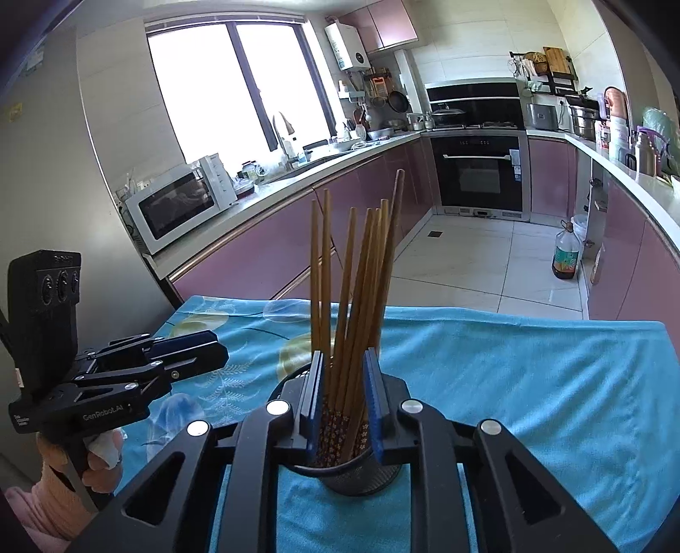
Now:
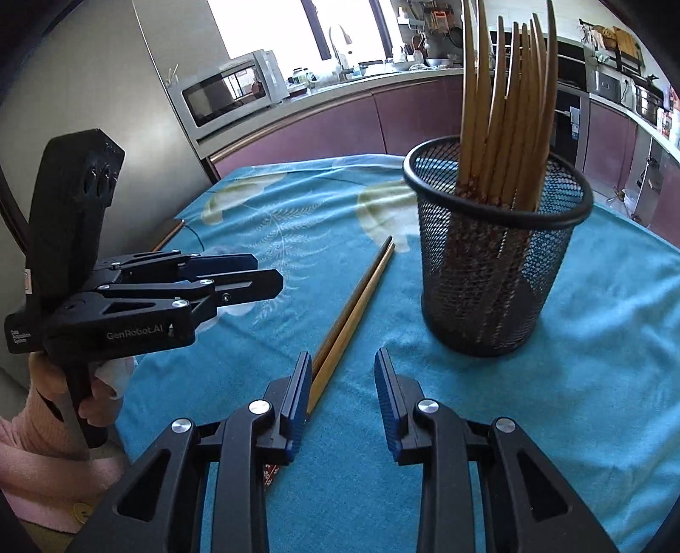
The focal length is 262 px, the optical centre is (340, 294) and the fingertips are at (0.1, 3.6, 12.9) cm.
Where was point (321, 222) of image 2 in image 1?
[252, 382]
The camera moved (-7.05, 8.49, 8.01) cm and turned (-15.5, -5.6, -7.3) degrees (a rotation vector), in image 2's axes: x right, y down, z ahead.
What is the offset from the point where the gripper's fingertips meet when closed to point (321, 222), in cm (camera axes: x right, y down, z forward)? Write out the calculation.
In image 1: (252, 382)
Lens distortion: too large to triangulate
Depth ≈ 26.1 cm
Right of the camera ≈ -2.0 cm
Down from the camera ≈ -7.4 cm
From the fingertips = (right, down, depth) - fingertips = (-2.0, -7.4, 26.1) - (0.1, 3.6, 12.9) = (-2.1, -11.0, 13.2) cm
Between the fingers? no
